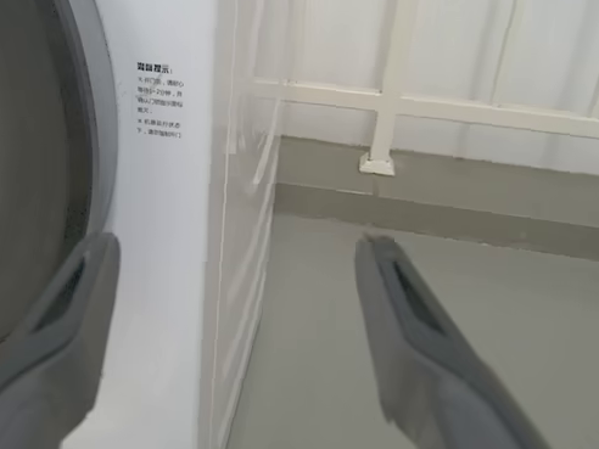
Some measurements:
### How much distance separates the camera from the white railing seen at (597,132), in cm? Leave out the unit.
116.4

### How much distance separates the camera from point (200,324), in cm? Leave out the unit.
43.0

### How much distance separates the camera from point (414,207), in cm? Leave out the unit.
113.9

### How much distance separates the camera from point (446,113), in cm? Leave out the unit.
115.4

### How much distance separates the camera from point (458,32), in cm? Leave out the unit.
116.1

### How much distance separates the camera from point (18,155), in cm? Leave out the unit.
33.3

